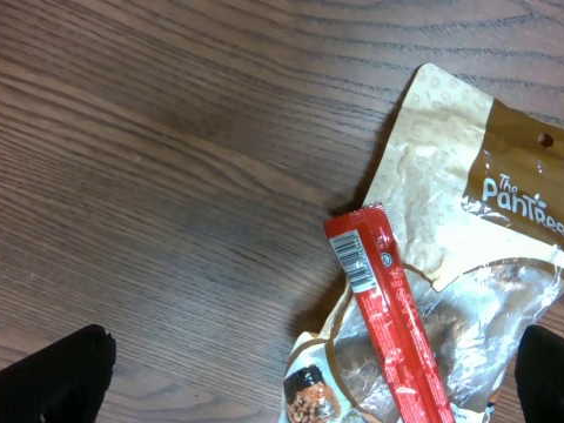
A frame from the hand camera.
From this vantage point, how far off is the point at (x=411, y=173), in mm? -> It's about 193 mm away.
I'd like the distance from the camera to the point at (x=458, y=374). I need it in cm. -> Estimated at 20.3 cm.
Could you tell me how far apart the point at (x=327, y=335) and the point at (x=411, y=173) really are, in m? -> Around 0.101 m, point to point.
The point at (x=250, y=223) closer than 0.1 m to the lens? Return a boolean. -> False
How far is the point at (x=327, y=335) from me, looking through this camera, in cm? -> It's roughly 21.5 cm from the lens.
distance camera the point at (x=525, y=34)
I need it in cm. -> Roughly 18.4 cm.
